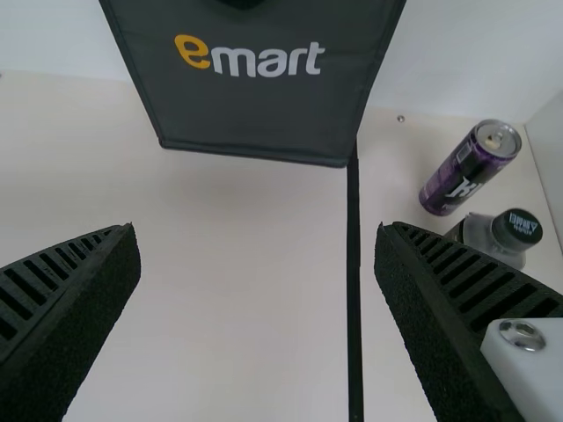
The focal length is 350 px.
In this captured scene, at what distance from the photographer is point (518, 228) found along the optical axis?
1.068 feet

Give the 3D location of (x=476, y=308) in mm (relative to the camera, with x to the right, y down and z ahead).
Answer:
(41, 21, 73)

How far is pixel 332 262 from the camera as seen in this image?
470mm

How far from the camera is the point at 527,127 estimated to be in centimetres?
59.9

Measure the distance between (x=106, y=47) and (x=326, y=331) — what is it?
53.1cm

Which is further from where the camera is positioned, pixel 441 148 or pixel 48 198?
pixel 441 148

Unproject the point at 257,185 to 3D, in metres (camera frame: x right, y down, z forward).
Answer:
(-0.037, -0.038, 0.515)

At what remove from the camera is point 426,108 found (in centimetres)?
59.7

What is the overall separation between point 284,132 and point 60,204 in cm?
33.0

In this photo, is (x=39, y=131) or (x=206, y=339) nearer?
(x=206, y=339)

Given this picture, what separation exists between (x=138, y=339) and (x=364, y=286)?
29.0cm

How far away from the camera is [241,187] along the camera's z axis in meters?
0.512

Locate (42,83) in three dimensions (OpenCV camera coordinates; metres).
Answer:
(-0.403, -0.213, 0.575)

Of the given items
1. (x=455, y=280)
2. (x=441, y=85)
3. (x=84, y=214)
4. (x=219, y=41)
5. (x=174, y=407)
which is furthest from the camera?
(x=441, y=85)

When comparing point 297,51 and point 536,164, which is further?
point 536,164

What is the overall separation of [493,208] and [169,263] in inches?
19.06

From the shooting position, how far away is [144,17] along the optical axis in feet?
1.068

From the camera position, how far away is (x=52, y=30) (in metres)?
0.515

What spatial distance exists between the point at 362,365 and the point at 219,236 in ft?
0.803

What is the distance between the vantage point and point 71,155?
1.696ft

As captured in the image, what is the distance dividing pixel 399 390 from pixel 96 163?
0.515 meters

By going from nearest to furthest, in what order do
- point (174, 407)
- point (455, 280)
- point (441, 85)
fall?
point (455, 280) → point (174, 407) → point (441, 85)

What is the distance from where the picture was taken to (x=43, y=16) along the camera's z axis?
49.6cm
